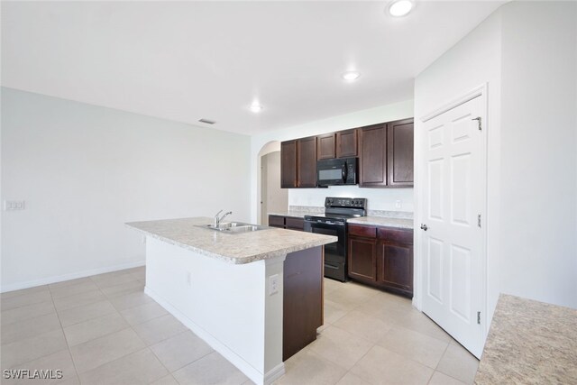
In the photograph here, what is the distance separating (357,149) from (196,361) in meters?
3.18

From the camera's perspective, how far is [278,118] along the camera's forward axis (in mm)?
4539

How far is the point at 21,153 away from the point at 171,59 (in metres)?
2.53

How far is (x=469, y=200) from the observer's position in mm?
2062

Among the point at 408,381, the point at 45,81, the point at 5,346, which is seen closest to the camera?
the point at 408,381

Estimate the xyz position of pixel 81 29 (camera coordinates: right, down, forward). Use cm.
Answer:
(-163, -128, 204)

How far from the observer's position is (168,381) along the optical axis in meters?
1.74

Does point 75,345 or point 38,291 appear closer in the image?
point 75,345

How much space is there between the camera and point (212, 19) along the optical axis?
1929mm

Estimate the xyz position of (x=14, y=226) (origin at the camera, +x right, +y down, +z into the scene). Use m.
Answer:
(-3.44, 0.43, 3.27)

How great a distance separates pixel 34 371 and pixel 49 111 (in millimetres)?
3197

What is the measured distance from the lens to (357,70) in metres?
2.70

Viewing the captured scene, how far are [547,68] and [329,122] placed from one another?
3.04 m

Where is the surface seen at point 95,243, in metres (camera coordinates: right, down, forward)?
(-2.86, 0.76, 3.85)

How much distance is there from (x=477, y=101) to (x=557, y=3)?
69 cm

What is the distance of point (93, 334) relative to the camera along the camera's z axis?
230 centimetres

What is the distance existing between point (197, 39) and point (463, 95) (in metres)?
2.22

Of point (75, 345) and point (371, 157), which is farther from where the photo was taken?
point (371, 157)

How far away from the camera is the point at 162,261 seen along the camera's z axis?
2857 mm

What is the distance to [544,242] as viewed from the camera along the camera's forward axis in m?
1.70

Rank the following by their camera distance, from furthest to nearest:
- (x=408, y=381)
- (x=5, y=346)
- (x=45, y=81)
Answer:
(x=45, y=81)
(x=5, y=346)
(x=408, y=381)

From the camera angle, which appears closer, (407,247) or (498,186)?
(498,186)

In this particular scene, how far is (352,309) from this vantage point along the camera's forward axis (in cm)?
280
